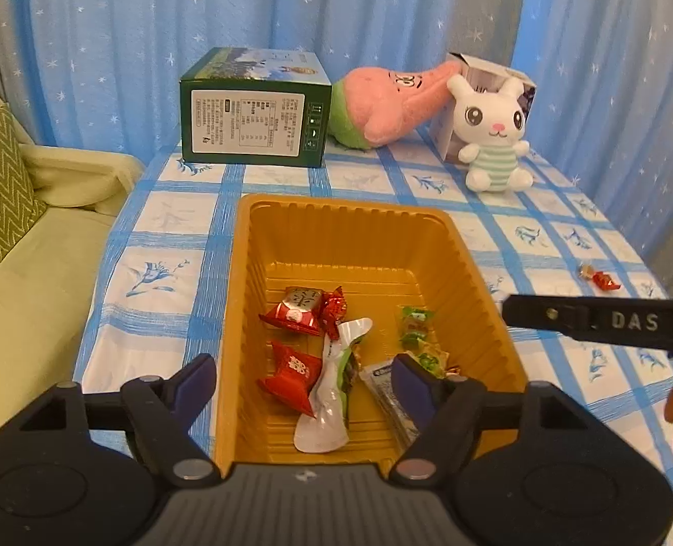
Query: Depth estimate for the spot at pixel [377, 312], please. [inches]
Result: 14.1
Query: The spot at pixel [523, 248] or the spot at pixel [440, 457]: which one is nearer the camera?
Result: spot at pixel [440, 457]
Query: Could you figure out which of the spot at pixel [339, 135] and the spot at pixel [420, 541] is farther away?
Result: spot at pixel [339, 135]
